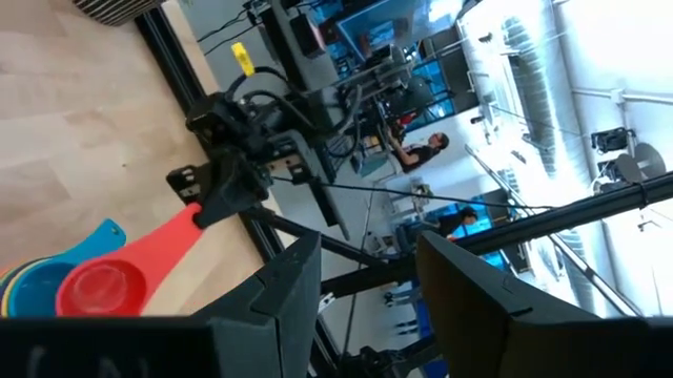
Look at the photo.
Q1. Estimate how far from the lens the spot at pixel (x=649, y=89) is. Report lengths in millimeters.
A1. 2737 mm

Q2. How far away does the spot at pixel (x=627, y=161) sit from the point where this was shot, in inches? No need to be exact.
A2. 81 in

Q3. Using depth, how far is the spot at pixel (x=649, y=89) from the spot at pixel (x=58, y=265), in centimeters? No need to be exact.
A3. 380 cm

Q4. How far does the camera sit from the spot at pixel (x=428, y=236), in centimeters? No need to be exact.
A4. 10 cm

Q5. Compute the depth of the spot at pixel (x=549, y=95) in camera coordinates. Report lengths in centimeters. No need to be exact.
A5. 363 cm

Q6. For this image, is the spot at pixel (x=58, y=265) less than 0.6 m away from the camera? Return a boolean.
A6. true

